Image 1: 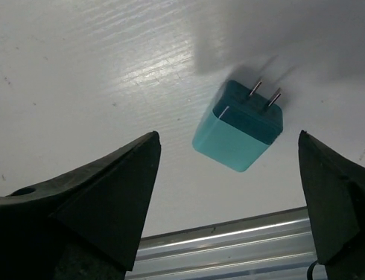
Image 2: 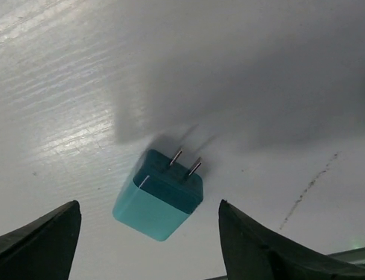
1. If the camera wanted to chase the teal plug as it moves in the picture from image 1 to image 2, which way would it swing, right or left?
Left.
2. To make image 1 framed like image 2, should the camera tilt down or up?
Up.
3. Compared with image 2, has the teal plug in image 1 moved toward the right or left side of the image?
Right.
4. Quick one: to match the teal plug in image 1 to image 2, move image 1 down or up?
Down.
